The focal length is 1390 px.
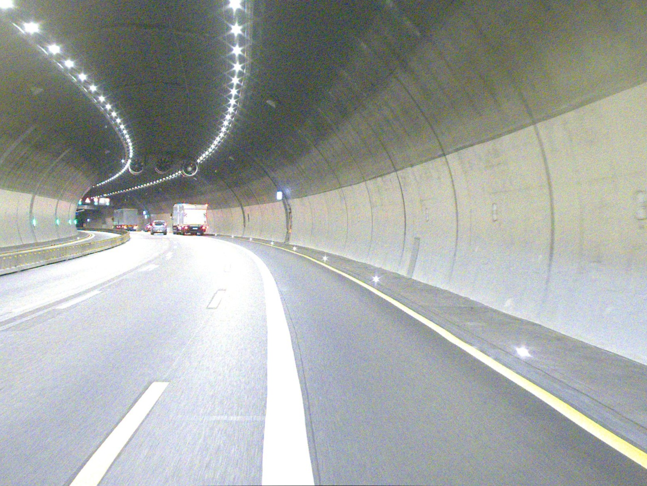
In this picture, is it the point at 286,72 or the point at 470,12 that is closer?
the point at 470,12

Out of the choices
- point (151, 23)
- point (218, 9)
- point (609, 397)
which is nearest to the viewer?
point (609, 397)

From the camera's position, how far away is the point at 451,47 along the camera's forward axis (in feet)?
78.9

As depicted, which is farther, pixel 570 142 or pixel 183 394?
pixel 570 142

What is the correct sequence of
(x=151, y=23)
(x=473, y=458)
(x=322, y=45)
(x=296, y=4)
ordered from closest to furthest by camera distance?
(x=473, y=458) → (x=296, y=4) → (x=322, y=45) → (x=151, y=23)

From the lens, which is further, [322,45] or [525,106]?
[322,45]

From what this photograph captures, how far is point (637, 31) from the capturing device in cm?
1438

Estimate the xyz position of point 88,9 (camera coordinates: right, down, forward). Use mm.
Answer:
(-7205, -7105, 42463)

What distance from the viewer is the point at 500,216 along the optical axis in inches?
1046

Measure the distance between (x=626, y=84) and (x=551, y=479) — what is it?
8.12 meters

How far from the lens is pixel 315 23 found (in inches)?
1358

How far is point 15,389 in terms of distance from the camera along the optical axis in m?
12.8

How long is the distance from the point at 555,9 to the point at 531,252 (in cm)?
717

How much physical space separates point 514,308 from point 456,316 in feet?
4.21

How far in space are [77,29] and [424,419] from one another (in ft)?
121

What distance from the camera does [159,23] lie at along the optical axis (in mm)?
46012

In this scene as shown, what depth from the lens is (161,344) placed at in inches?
686

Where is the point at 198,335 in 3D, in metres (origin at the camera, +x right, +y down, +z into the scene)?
(-1.71, 1.26, 18.98)

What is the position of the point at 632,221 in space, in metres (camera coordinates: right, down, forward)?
(3.71, -0.25, 16.72)

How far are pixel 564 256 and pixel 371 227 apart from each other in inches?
1381

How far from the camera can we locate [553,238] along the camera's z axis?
21675 mm

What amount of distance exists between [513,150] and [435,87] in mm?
4639

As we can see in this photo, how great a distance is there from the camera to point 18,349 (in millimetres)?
16634
